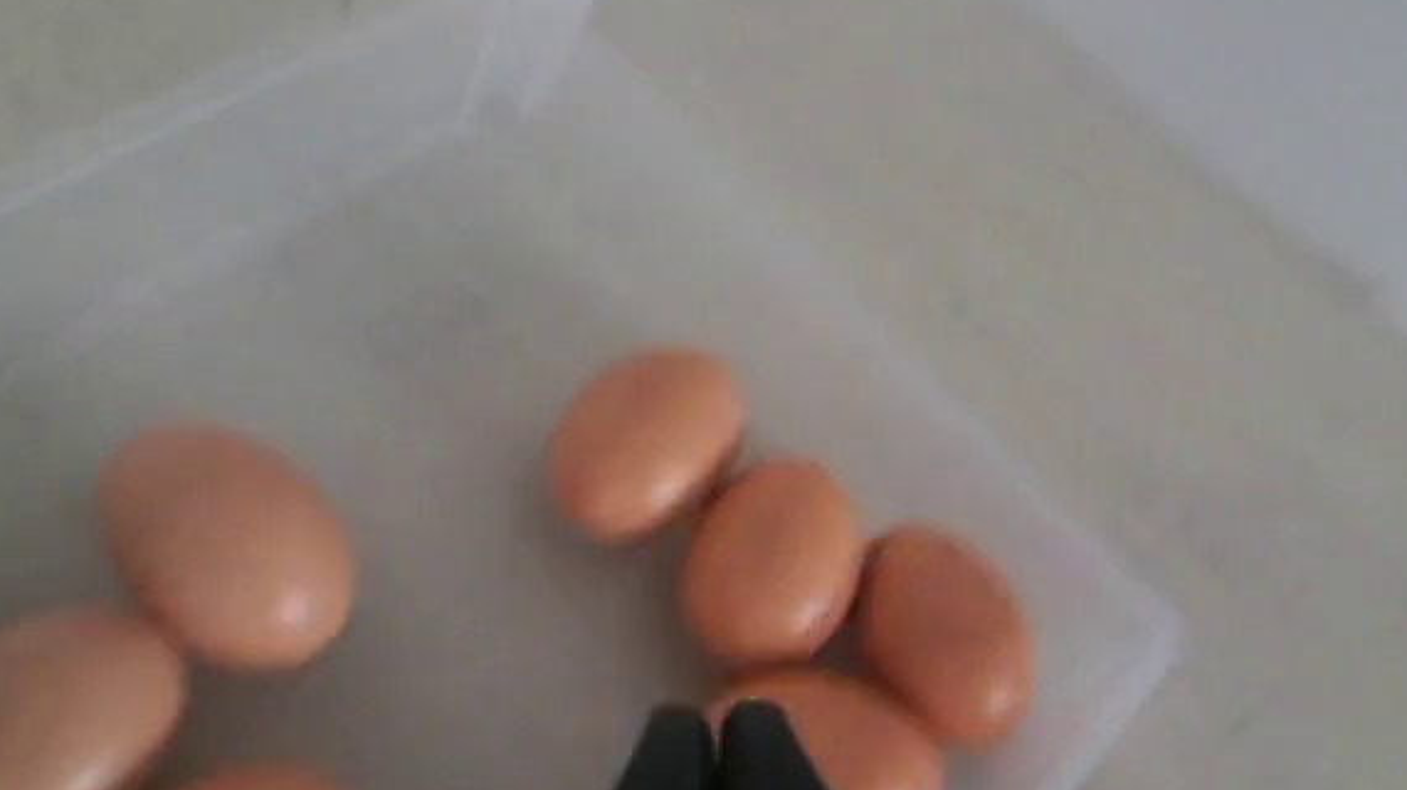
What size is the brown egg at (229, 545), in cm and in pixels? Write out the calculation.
Physical size ≈ 5.7 cm
Edge pixels: (125, 447), (330, 640)
Size in pixels = √((330 − 125)² + (640 − 447)²) = 282 px
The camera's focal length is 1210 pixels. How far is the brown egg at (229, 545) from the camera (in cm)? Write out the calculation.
Distance = focal length × physical size / size in pixels = 1210 × 5.7 / 282 = 24.5 cm
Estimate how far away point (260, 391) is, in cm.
30.1
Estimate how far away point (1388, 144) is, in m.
0.415
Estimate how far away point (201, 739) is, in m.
0.266
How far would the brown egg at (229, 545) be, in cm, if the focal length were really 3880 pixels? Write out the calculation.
Distance = focal length × physical size / size in pixels = 3880 × 5.7 / 282 = 78.4 cm
